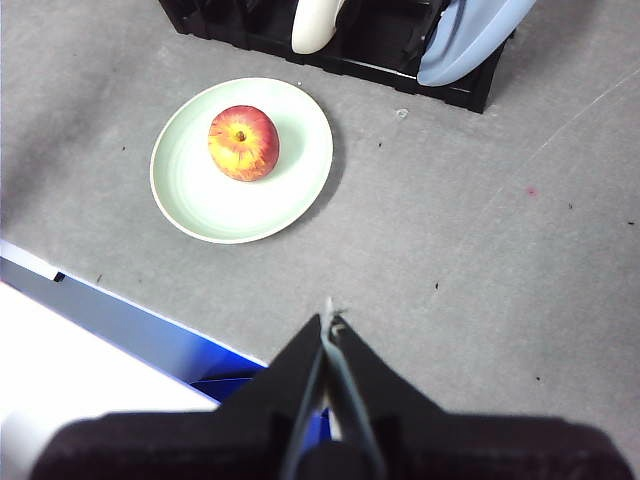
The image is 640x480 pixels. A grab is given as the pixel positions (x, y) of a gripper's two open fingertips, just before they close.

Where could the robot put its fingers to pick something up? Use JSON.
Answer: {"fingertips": [[206, 153], [288, 145]]}

